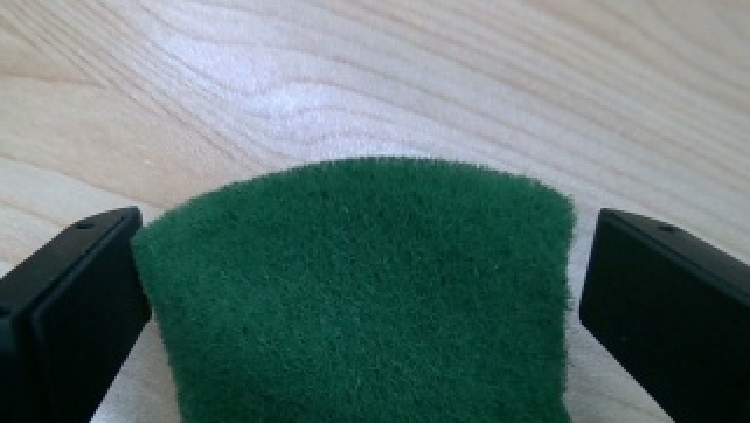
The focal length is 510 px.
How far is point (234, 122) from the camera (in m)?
0.12
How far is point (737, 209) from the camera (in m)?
0.12
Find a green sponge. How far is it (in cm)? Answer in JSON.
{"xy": [353, 279], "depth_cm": 8.2}
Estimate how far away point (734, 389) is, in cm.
6.4
